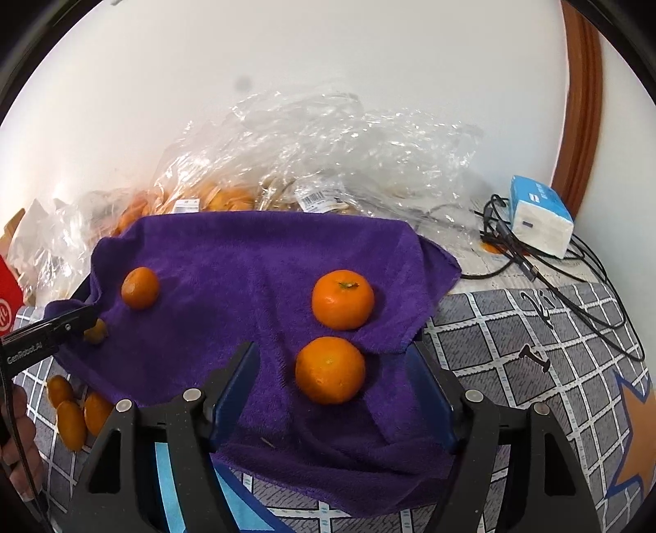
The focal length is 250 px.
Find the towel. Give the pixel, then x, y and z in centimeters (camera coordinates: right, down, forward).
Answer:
(254,263), at (-7.3, -1.5, 22.9)

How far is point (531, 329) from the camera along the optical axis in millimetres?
157

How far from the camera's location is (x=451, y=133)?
227mm

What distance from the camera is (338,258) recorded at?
226mm

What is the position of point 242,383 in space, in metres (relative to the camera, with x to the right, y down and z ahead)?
(-0.035, 0.040, 0.086)

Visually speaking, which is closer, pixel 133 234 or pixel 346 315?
pixel 346 315

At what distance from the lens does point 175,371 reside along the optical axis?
0.480ft

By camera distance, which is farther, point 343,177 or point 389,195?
point 389,195

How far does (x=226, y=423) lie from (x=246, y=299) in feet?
0.453

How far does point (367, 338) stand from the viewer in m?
0.155

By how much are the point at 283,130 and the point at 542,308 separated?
14.32 inches

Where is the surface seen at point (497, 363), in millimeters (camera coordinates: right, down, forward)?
(118, 60, 146)

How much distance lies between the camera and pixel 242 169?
30.2cm

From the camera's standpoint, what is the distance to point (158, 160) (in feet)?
1.076

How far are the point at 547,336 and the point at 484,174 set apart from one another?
306 millimetres

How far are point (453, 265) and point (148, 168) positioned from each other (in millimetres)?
497

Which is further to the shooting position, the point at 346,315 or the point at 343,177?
the point at 343,177

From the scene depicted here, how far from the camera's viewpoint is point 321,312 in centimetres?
16.5
